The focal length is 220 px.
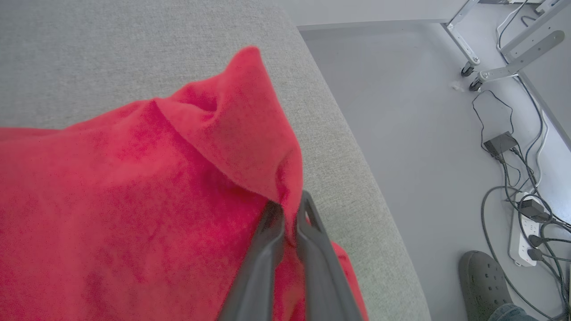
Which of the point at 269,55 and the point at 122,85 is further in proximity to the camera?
the point at 269,55

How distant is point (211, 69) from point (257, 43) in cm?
7.3

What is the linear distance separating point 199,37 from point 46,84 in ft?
0.48

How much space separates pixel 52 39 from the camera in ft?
0.67

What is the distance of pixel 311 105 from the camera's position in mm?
234

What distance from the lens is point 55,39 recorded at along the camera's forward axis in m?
0.20

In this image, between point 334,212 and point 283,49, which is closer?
point 334,212

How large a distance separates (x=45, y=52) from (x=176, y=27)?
0.413 ft

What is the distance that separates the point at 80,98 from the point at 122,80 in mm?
36

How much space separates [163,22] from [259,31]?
110 millimetres

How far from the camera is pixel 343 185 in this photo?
0.20m

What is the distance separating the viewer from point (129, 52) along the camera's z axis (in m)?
0.21

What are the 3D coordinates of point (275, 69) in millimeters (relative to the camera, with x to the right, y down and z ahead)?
(-10, -102, 246)

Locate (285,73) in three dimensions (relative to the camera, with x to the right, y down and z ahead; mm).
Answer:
(1, -97, 247)

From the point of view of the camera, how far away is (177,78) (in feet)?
0.69

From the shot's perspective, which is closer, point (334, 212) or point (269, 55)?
point (334, 212)

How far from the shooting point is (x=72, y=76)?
189mm

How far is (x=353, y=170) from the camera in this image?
0.670 ft

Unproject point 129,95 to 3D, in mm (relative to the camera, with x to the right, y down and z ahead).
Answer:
(-138, -58, 192)

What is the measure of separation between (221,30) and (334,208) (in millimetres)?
238

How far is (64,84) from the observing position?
184 mm
